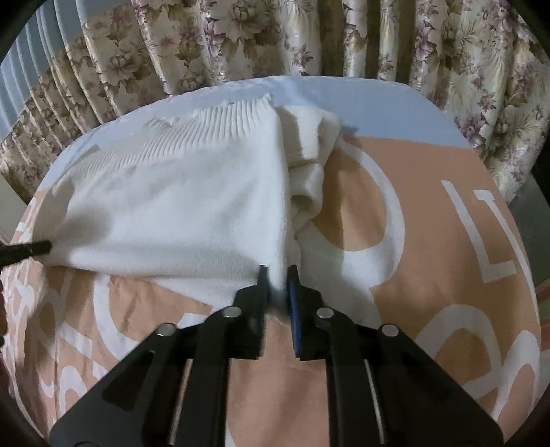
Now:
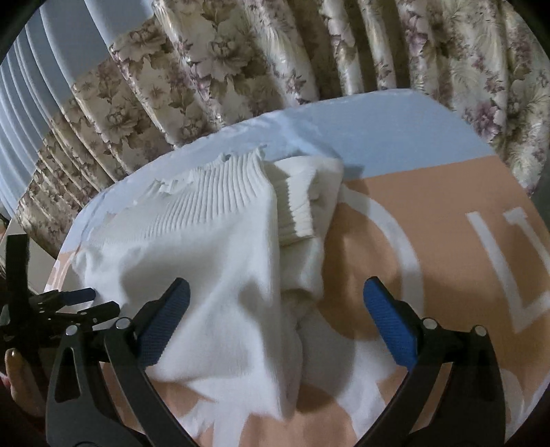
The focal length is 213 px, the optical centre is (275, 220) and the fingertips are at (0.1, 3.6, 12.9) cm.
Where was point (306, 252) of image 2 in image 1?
[311, 170]
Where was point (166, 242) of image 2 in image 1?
[165, 161]
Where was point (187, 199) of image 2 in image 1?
[192, 128]
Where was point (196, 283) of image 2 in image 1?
[196, 193]
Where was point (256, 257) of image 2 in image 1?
[265, 168]
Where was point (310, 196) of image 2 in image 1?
[318, 133]
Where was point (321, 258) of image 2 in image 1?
[322, 179]
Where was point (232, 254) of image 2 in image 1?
[239, 166]
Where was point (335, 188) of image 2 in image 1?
[334, 136]
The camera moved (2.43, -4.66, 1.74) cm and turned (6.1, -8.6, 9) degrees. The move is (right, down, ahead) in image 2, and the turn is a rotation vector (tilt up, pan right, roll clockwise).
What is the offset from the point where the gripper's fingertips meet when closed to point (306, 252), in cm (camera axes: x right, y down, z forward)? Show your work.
In image 1: (311, 170)
Lens distortion: small
Without the rotation = (311, 170) rotated by (-6.1, 8.6, -9) degrees = (337, 185)
Shift in y = 185 − 252 = -67 px
Pixels from centre = 185 − 220 = -35 px
Depth = (focal length × move down − pixels from centre × move ahead) / shift = (213 × (-4.66) − (-35) × 1.74) / (-67) = (-992.58 − (-60.9)) / (-67) = -931.68 / (-67) = 13.9 cm
Right of the camera = (x − centre x) × depth / focal length = (306 − 275) × 13.9 / 213 = 2.0 cm
Down from the camera = (y − centre y) × depth / focal length = (252 − 220) × 13.9 / 213 = 2.1 cm
From the fingertips = (right, down, depth) − fingertips = (2.0, 2.1, 13.9) − (0.1, 3.6, 12.9) = (1.9, -1.5, 1.0) cm
Between the fingers? maybe
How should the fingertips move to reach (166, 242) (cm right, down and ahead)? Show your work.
In image 1: (165, 161)
Lens distortion: too large to triangulate
Estimated depth ≈ 20.1 cm
Right of the camera ≈ -11.4 cm
Down from the camera ≈ 2.3 cm
From the fingertips = (right, down, depth) − fingertips = (-11.4, 2.3, 20.1) − (0.1, 3.6, 12.9) = (-11.5, -1.3, 7.2) cm
Between the fingers? no
